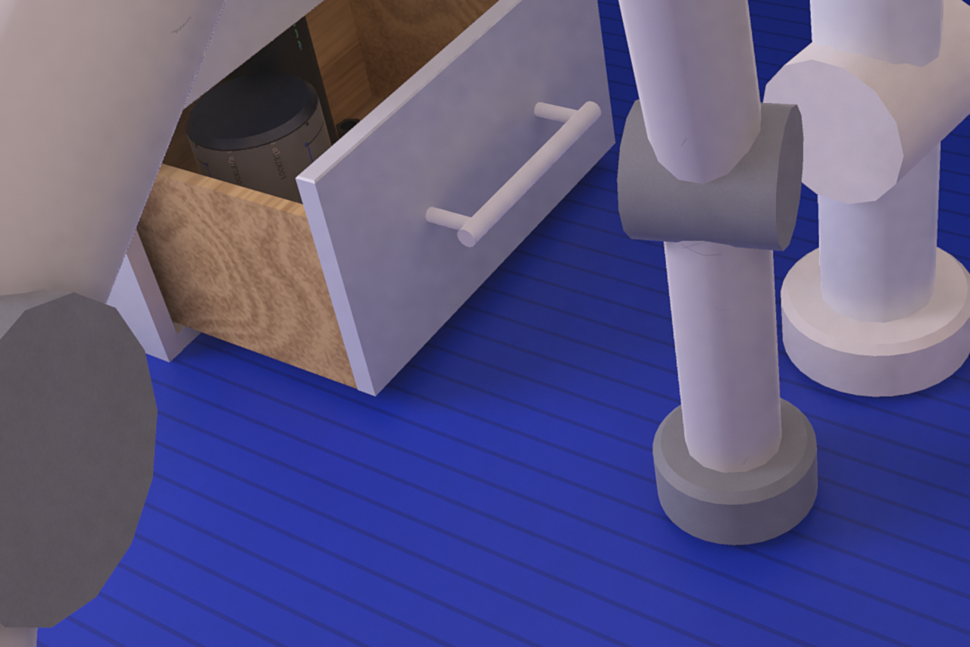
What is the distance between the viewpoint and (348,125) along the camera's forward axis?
985 mm

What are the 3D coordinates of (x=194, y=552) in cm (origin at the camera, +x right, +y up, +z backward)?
(-14.3, -11.3, -74.1)

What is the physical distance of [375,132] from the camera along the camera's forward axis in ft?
2.389

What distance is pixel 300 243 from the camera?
2.434ft

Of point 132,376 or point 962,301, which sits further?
point 962,301

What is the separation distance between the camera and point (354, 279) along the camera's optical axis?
0.745 meters

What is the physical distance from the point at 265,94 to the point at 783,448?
34.4cm

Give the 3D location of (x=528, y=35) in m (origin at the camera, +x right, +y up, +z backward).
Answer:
(0.024, 0.156, -0.817)

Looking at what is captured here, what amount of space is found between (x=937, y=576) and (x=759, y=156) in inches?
8.63

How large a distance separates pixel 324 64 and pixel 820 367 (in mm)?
398

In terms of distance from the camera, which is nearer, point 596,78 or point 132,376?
point 132,376

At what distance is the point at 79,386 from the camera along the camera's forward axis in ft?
0.840

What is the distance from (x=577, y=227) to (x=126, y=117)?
643 millimetres

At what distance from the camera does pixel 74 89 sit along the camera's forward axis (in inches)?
10.03

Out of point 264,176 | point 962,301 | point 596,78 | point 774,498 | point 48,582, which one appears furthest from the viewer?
point 596,78

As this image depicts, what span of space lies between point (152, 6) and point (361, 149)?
18.18 inches

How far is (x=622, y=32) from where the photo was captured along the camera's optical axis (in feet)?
3.473

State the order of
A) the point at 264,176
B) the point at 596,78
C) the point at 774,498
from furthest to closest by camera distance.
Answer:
the point at 596,78
the point at 264,176
the point at 774,498

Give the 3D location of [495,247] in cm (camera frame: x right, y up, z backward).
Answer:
(0.6, 4.3, -84.6)

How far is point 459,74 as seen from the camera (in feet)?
2.537

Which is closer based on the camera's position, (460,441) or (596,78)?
(460,441)

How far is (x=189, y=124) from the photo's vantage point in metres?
0.814

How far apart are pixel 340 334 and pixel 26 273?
522mm
